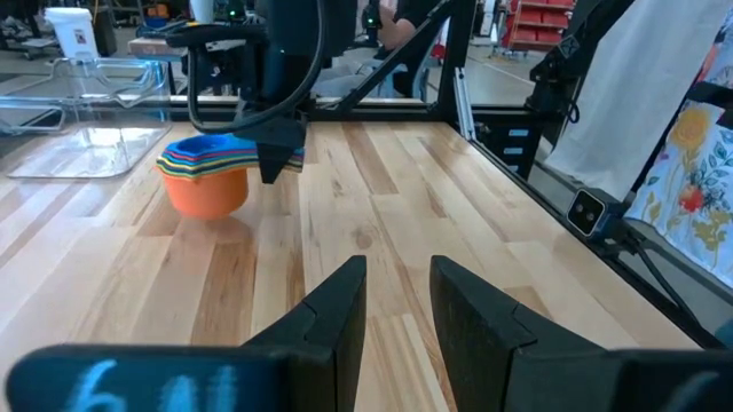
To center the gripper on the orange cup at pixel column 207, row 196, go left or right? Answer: left
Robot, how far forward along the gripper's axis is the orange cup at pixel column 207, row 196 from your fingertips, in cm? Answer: 25.4 cm
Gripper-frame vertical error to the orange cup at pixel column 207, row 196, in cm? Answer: 5.8 cm down
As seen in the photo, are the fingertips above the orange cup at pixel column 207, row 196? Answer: no
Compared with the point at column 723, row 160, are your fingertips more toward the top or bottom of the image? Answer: bottom
